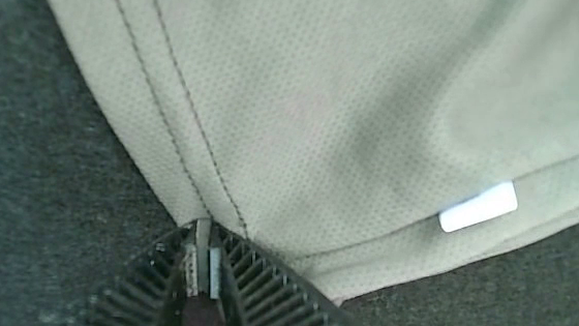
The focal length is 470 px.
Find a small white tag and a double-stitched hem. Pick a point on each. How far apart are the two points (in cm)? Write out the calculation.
Small white tag: at (479, 206), depth: about 16.5 cm
Double-stitched hem: at (162, 89), depth: about 14.9 cm
Gap in the image plane: about 11.4 cm
Depth gap = 16.5 - 14.9 = 1.6 cm
Distance = sqrt(gap in the image plane^2 + depth gap^2) = sqrt(11.4^2 + 1.6^2) = 11.5 cm
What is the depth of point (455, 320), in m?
0.174
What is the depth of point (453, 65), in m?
0.151
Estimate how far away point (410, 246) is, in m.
0.169
